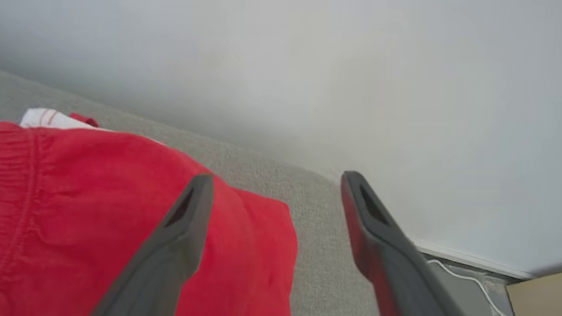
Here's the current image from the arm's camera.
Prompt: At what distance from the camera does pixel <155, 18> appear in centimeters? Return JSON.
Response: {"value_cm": 31.2}

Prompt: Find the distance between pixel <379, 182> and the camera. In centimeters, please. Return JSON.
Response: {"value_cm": 48.1}

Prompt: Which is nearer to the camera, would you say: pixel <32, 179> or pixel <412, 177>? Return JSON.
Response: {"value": "pixel <32, 179>"}

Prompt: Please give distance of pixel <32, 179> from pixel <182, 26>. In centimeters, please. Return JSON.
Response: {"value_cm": 22.8}

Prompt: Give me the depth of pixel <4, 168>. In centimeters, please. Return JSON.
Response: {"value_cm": 12.7}

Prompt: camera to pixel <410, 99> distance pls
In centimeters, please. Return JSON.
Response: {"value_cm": 35.8}

